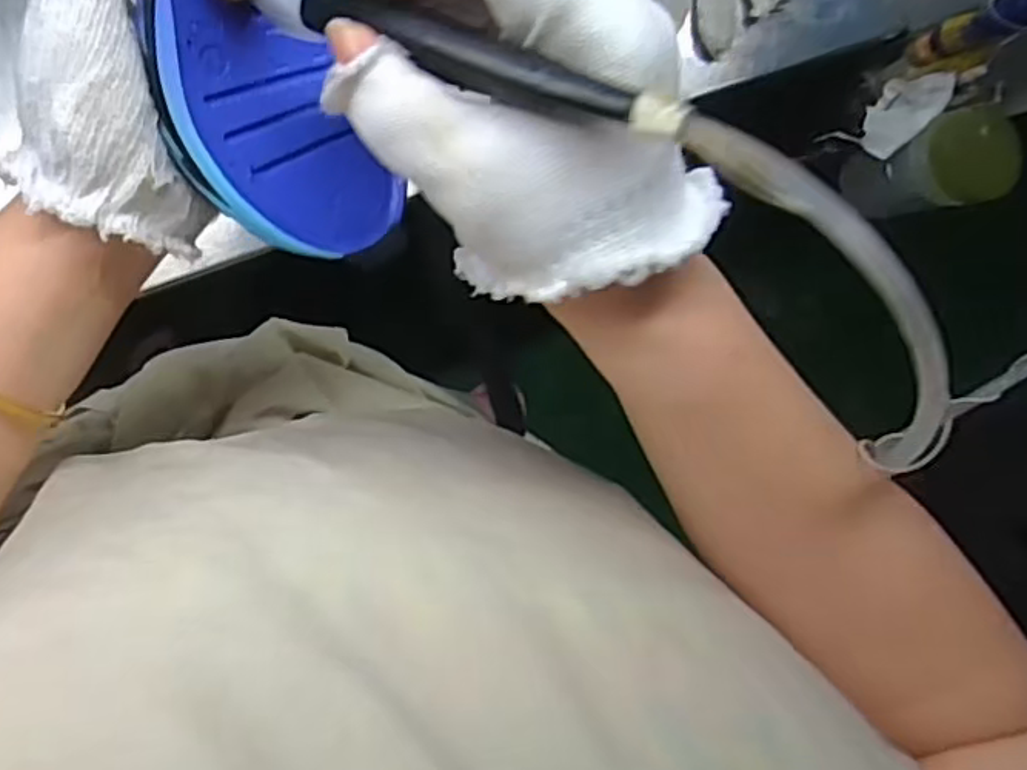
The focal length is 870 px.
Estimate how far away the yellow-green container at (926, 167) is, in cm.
72.7
